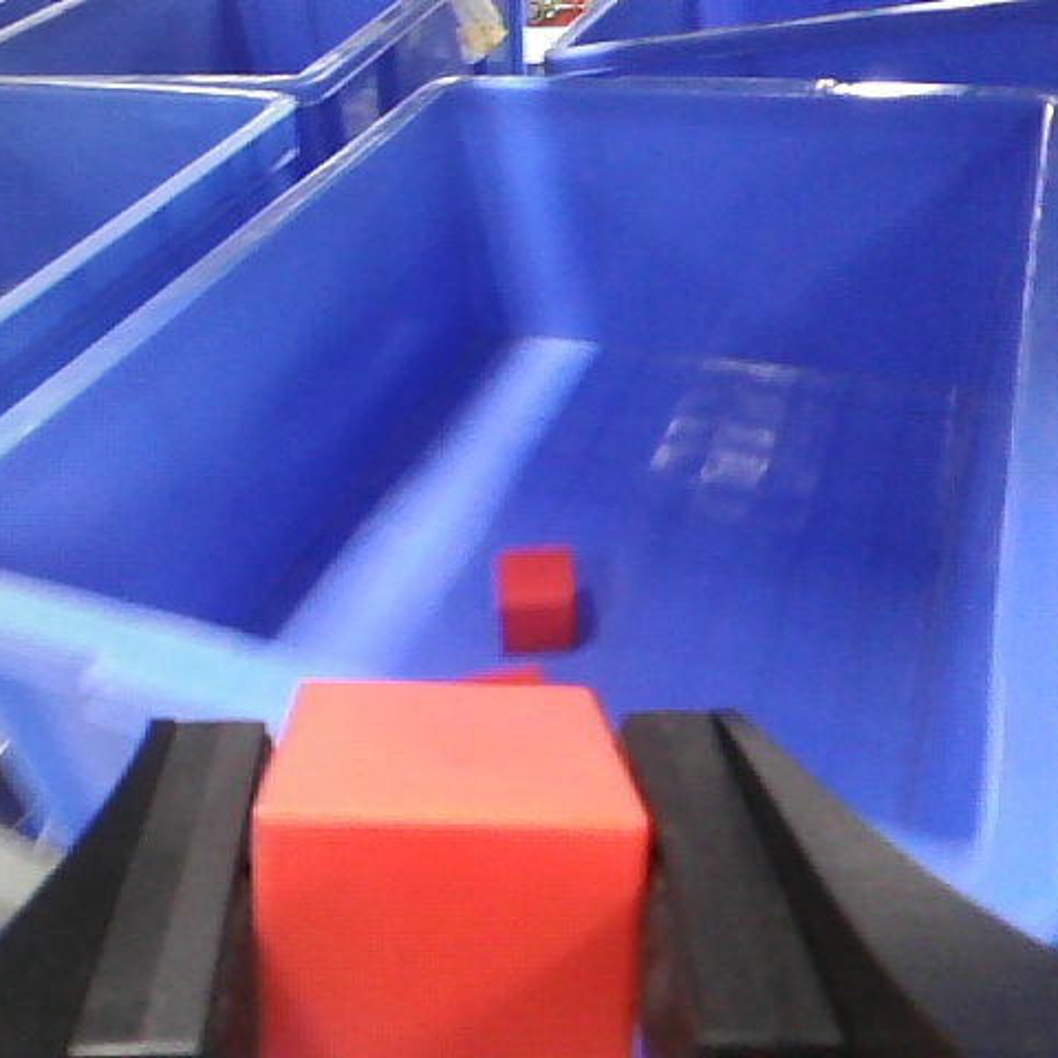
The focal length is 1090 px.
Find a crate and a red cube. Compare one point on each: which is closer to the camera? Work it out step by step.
Crate: at (726, 265), depth ≈ 66.6 cm
Red cube: at (439, 796), depth ≈ 9.3 cm
Comparison: 9.3 < 66.6
Closer to the camera: red cube
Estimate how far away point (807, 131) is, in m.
0.606
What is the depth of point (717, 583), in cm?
53.5
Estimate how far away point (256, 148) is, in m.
0.650
